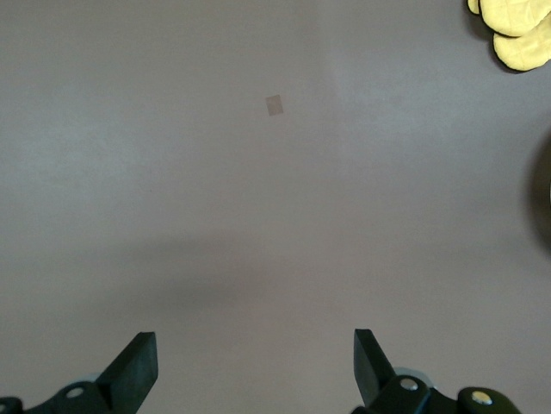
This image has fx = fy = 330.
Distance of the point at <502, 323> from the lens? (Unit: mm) ~573mm.
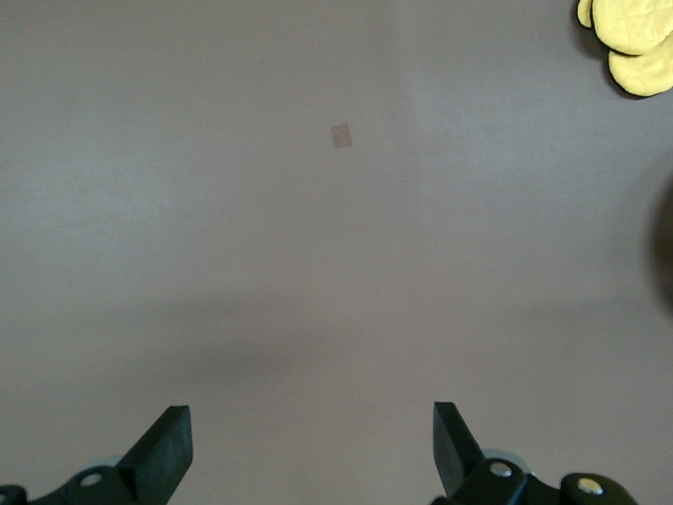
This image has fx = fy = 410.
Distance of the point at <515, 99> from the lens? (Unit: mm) ~527mm.
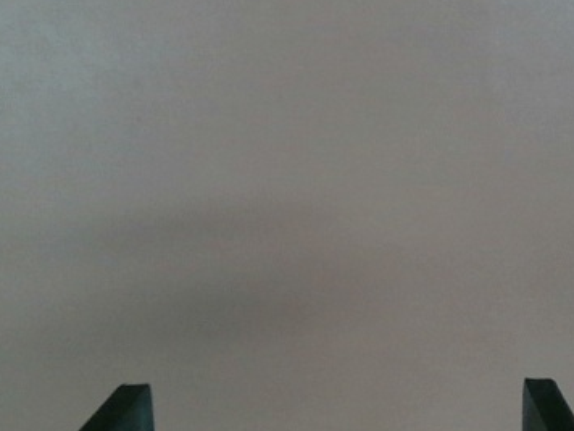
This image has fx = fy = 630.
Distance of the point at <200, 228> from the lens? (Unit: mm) ~599mm.
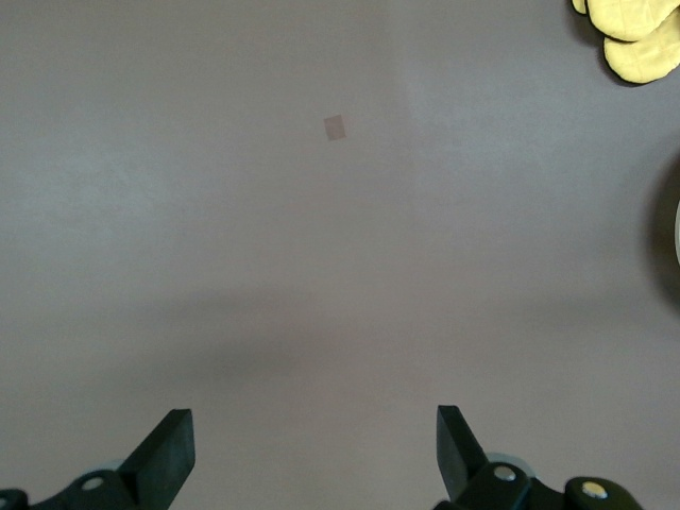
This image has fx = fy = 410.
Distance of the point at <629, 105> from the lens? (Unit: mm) ~522mm.
